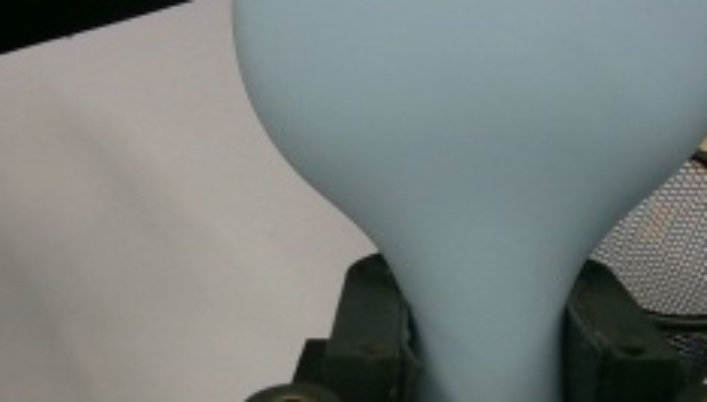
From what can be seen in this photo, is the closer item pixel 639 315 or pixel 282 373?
pixel 639 315

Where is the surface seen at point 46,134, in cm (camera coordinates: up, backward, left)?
(3.8, -41.1, 17.9)

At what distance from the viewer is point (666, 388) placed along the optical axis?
68 mm

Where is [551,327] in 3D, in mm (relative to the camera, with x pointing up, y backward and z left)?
(-16, -80, -25)

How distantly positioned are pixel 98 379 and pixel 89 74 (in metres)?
0.244

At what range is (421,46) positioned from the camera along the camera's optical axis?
7.0 cm

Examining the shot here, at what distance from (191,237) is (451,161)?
0.289 meters

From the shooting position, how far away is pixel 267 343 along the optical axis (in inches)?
11.62

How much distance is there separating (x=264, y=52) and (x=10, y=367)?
0.270m

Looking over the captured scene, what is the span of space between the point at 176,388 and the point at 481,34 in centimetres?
24.9

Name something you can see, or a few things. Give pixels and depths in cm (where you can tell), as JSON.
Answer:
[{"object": "light blue hairbrush", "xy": [490, 131], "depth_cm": 7.1}, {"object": "black mesh cup", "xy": [696, 258]}]

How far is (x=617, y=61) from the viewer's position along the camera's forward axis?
68 mm

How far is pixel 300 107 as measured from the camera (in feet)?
0.244

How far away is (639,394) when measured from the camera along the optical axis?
0.069 meters

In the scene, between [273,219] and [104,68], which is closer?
[273,219]

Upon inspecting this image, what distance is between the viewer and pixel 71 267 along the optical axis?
333 millimetres

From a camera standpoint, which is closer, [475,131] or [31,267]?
[475,131]

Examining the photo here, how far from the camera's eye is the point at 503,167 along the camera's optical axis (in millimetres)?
72
